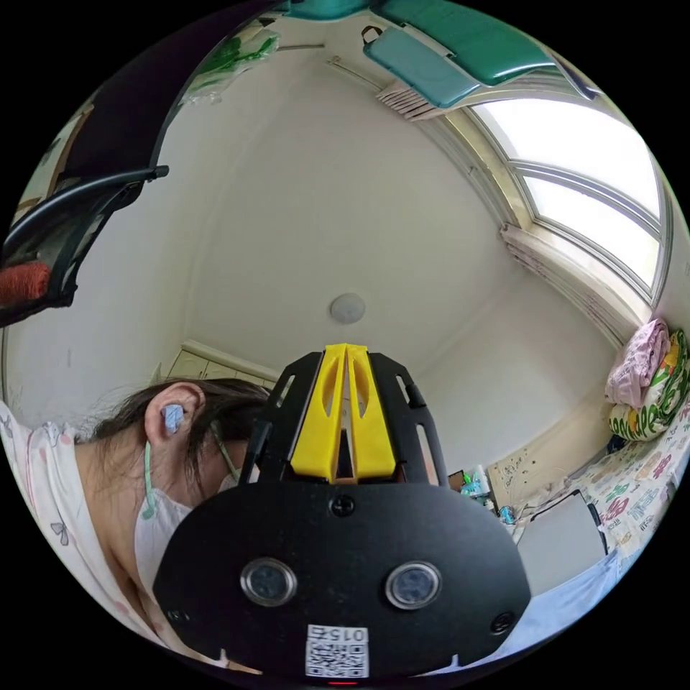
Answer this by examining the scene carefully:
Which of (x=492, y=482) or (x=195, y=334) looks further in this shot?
(x=195, y=334)

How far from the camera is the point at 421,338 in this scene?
4.660 metres

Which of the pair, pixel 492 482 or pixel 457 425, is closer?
pixel 492 482

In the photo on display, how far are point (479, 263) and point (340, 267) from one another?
298.8cm

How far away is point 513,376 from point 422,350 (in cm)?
229.9

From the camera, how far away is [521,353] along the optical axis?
3209 mm

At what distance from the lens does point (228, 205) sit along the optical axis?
2.439 m

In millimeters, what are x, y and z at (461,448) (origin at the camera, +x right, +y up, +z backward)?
(2602, -2022, -3628)

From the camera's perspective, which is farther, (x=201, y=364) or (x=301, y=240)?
(x=201, y=364)

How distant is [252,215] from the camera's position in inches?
103.87

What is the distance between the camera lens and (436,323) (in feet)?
14.506

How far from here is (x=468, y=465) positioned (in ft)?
10.927

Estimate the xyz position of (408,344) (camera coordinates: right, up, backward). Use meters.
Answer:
(1.667, 0.248, -4.760)

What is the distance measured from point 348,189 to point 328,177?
360 mm

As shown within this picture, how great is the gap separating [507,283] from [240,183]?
5874 mm

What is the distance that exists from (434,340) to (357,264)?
274.1 cm

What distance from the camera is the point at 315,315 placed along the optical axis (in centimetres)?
404.4

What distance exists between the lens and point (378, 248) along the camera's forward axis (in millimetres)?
3234

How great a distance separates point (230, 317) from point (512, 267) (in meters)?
6.486

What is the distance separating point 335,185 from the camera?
2474 mm

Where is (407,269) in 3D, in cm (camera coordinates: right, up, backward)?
(126.6, 161.6, -351.4)
